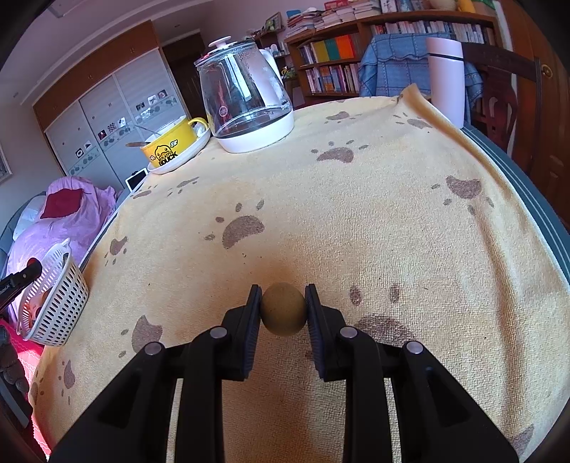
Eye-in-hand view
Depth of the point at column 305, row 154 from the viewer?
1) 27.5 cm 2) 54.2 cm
1)
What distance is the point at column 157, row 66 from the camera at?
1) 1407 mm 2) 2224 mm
2)
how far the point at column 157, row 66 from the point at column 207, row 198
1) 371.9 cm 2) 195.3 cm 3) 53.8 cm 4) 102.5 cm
1)
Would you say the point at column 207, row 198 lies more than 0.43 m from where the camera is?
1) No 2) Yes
1)
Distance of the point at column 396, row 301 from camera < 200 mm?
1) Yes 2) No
1)
